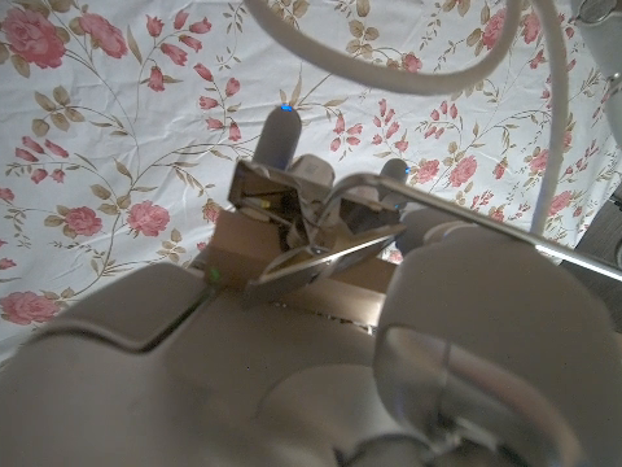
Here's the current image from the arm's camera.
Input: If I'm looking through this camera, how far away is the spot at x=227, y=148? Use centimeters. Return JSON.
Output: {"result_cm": 41.9}
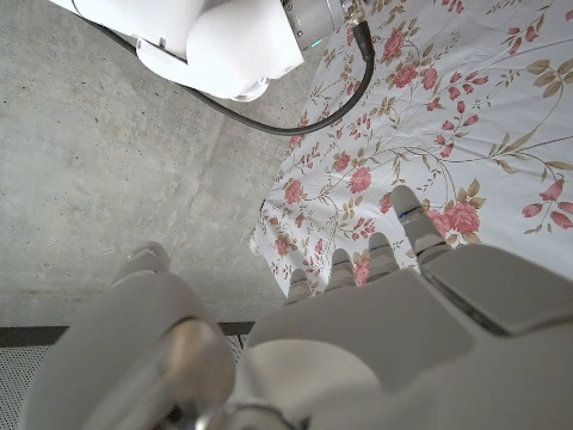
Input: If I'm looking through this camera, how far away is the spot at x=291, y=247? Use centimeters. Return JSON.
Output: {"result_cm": 76.7}
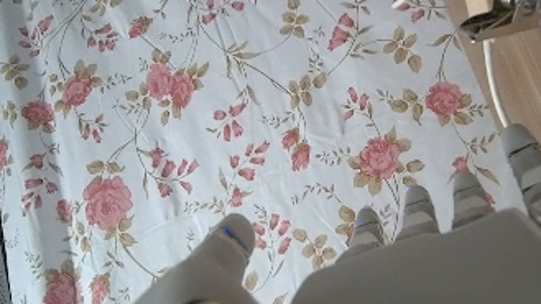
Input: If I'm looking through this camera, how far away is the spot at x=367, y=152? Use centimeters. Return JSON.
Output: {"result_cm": 50.7}
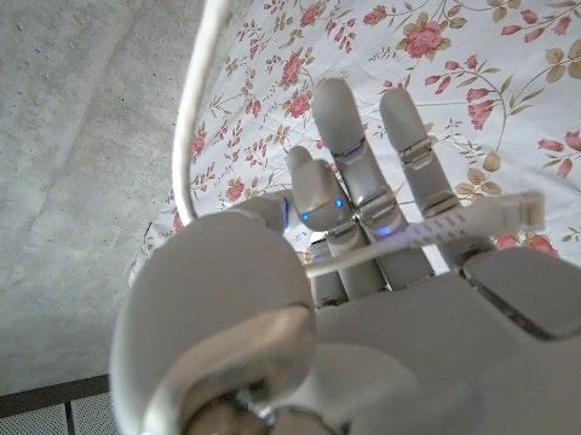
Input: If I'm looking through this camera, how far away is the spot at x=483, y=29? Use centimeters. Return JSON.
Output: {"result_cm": 35.1}
